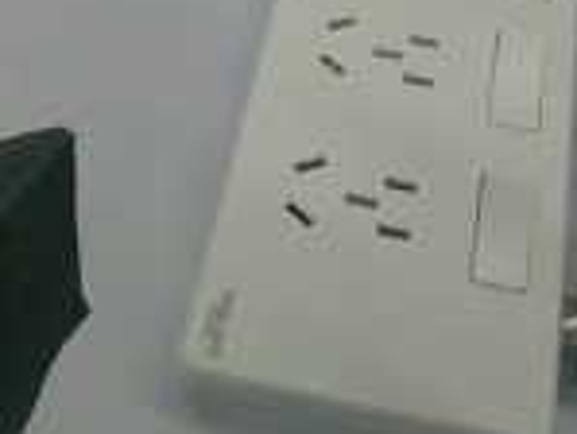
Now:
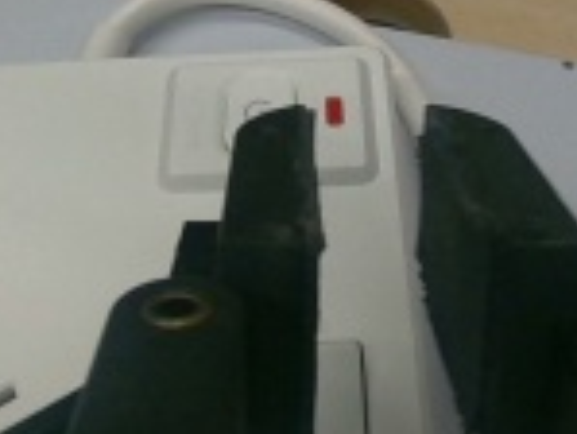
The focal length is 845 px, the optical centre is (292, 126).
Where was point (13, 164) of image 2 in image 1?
out of view
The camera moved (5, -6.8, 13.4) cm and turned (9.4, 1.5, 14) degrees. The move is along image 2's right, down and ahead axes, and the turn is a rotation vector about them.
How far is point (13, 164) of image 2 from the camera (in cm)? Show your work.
In image 1: out of view, so can't triangulate
Estimated depth ≈ 15.3 cm
